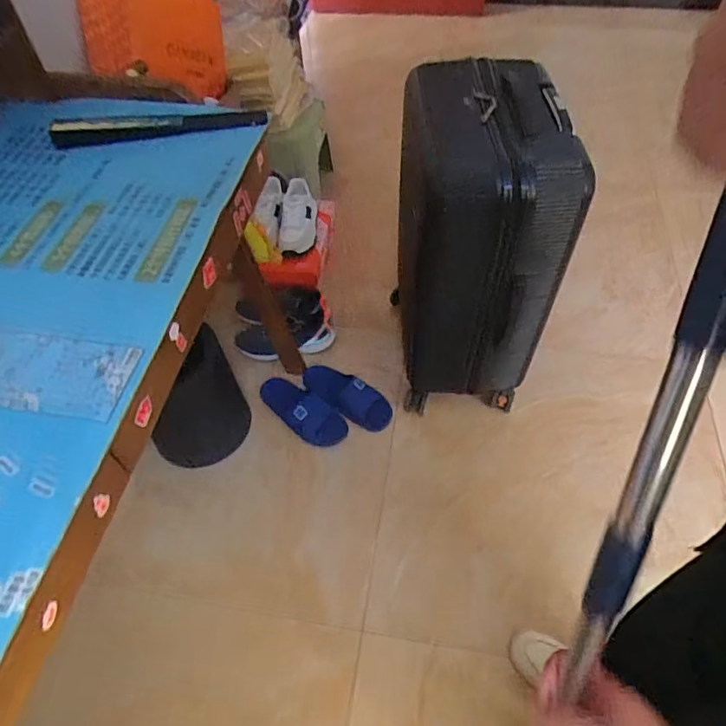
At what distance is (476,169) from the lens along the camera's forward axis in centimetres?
97.4

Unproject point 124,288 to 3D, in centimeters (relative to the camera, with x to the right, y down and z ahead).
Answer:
(-28.9, -9.1, 65.1)

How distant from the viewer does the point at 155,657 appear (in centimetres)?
109.9

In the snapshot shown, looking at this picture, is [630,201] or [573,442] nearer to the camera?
[573,442]

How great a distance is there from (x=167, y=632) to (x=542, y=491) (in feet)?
2.946

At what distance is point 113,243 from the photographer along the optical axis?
68.4 centimetres

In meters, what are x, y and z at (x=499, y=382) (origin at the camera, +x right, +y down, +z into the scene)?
(0.339, 0.048, 1.336)

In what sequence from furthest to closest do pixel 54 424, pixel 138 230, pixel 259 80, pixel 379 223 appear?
pixel 379 223, pixel 259 80, pixel 138 230, pixel 54 424

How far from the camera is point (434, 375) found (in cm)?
131.8

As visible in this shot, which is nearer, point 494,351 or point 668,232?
point 494,351

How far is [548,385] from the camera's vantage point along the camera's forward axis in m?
1.464

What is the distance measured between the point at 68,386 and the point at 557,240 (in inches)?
33.79

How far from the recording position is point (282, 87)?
1494mm

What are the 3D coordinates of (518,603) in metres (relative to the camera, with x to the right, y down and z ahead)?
(0.332, 0.513, 1.150)

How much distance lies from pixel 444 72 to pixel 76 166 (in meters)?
0.667

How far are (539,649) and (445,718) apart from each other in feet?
0.729

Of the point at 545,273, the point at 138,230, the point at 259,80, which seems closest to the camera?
the point at 138,230

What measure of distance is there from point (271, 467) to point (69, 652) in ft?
1.827

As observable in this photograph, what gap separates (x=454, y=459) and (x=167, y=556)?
2.322 ft

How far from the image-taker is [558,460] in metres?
1.361

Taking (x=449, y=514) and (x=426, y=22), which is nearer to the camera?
(x=449, y=514)

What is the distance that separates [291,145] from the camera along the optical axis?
1.653 meters

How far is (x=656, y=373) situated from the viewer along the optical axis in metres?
1.521
